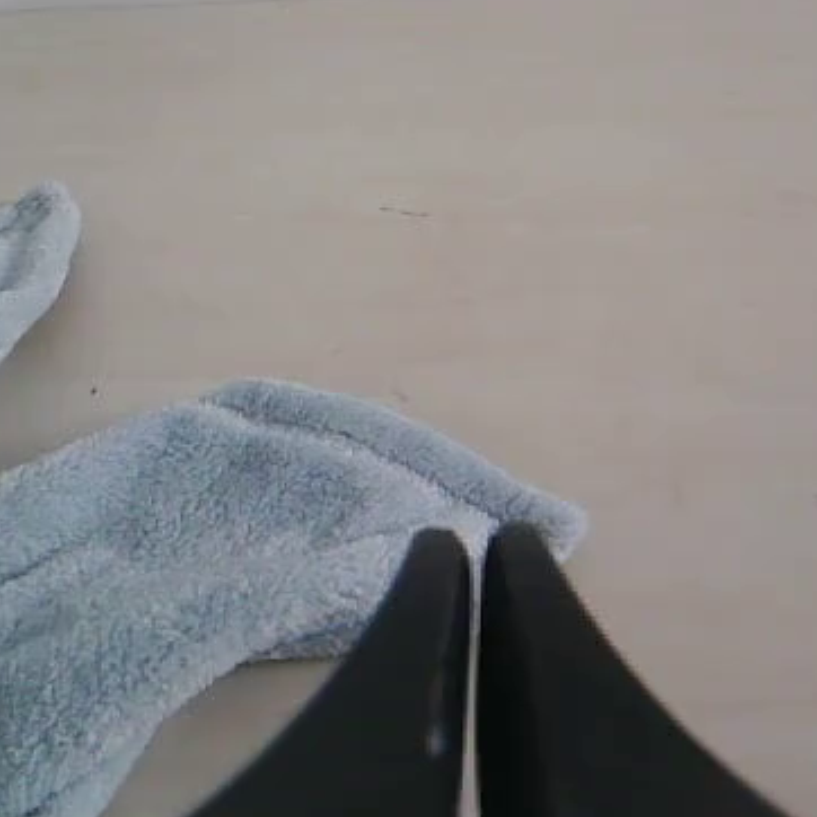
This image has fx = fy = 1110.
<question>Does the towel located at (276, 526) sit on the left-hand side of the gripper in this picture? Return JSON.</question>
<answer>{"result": true}</answer>
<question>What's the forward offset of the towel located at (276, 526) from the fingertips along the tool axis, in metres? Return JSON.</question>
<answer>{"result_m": 0.176}</answer>
